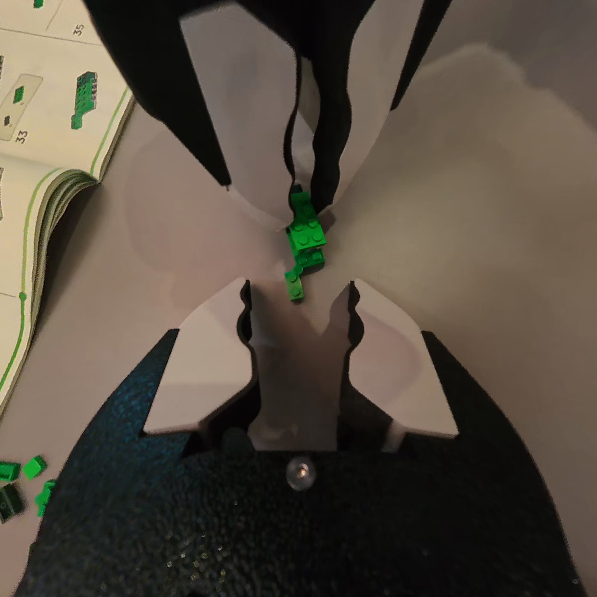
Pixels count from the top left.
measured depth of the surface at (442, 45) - 17 cm
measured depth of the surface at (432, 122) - 16 cm
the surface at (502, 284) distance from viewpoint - 14 cm
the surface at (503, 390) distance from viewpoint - 13 cm
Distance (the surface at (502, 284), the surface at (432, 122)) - 11 cm
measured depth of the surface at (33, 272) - 14 cm
